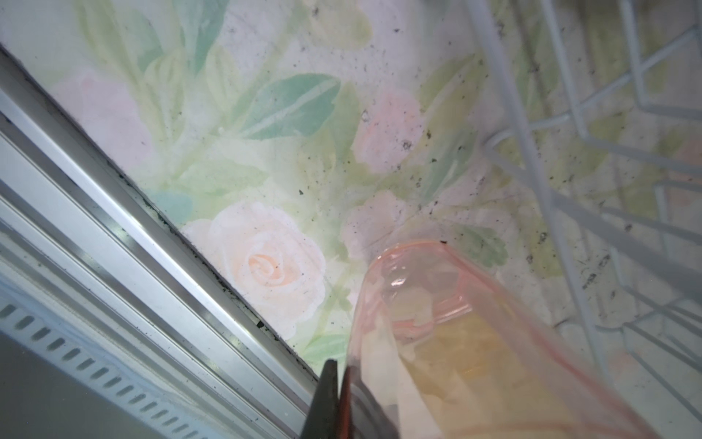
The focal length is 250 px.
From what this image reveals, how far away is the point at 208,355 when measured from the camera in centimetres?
18.1

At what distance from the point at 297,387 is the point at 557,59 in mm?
254

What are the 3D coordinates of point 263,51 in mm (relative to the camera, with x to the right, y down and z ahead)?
(-37, -77, 112)

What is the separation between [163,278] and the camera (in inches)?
6.18

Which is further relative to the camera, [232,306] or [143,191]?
[232,306]

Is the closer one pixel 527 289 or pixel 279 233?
pixel 279 233

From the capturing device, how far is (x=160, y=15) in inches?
4.15

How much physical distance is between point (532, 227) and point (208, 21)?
201 millimetres

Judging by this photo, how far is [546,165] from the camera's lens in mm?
139

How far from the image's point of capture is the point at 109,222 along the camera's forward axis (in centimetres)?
14.2

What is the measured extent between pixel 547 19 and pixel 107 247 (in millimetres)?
256

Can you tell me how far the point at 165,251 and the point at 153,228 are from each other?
1.4 centimetres

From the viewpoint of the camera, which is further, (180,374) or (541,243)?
(180,374)

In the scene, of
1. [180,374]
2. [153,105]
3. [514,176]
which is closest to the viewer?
[153,105]

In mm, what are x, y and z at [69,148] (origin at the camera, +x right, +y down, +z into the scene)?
(-141, -41, 126)

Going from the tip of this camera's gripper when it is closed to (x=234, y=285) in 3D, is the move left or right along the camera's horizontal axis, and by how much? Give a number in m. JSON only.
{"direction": "left", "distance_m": 0.070}

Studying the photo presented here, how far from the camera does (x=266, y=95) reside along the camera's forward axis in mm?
119

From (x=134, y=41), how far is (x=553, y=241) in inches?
9.74

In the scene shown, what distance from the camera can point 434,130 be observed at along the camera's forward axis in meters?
0.13

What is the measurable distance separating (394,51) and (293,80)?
0.161 ft

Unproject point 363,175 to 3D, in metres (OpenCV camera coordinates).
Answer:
(0.011, -0.029, 0.136)

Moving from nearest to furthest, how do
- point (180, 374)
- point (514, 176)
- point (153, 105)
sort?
point (153, 105) → point (514, 176) → point (180, 374)

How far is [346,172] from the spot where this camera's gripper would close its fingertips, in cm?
9.1

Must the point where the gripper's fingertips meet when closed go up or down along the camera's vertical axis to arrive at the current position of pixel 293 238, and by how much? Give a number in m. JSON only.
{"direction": "up", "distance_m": 0.047}

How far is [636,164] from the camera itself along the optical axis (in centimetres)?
14.1

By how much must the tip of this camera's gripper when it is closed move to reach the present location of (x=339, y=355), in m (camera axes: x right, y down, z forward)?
(-0.003, 0.036, 0.092)

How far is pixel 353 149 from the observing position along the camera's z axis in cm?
13.0
